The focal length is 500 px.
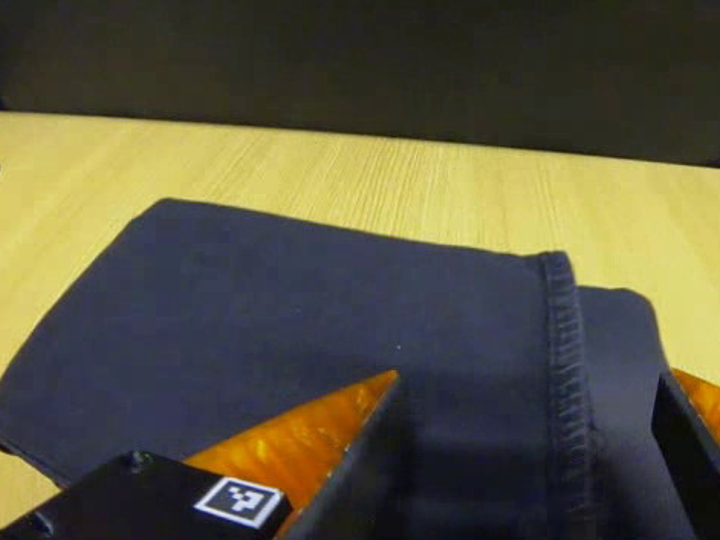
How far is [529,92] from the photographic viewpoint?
32.1 centimetres

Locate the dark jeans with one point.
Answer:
(304, 352)

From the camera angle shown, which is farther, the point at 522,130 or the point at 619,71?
the point at 522,130

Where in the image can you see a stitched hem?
[566,381]

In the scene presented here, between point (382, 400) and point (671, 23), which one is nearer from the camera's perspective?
point (382, 400)

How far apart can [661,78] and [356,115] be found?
9.47 inches

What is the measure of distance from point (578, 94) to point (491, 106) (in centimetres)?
6.8

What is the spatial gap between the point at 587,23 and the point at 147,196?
14.93 inches

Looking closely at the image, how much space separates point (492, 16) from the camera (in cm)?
27.6

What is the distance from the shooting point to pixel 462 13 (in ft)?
0.915

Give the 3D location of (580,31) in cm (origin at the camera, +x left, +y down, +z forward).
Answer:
(-14.0, -18.4, 26.9)

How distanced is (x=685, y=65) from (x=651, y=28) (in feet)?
0.154

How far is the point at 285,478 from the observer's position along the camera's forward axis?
0.103m

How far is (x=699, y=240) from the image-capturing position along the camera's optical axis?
28.9cm

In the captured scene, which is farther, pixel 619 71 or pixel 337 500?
pixel 619 71

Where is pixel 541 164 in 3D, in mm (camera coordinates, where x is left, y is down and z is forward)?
(-146, -97, 366)

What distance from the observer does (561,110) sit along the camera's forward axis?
0.328m

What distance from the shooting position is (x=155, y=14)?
1.044 feet

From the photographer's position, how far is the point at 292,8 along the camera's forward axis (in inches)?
11.80
